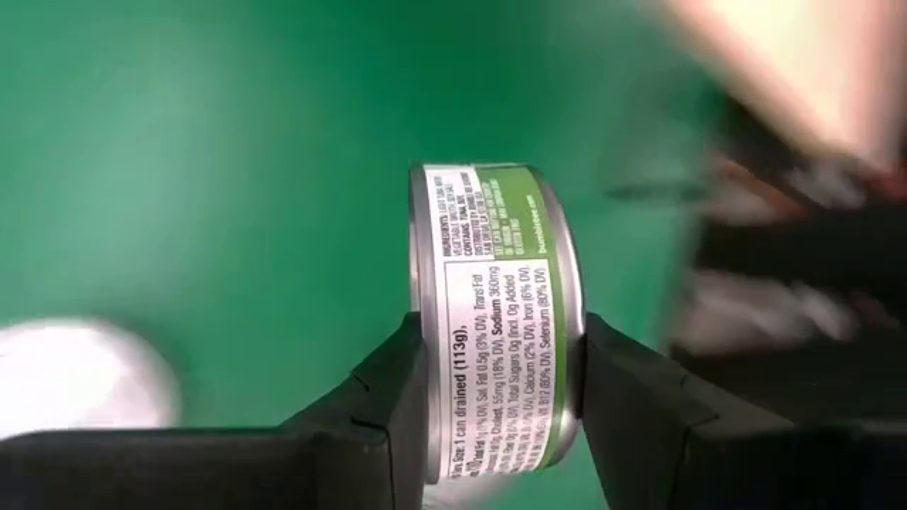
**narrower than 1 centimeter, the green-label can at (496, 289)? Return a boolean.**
false

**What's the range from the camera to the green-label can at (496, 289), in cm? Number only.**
9.0

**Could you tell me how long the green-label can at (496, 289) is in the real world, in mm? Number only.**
69

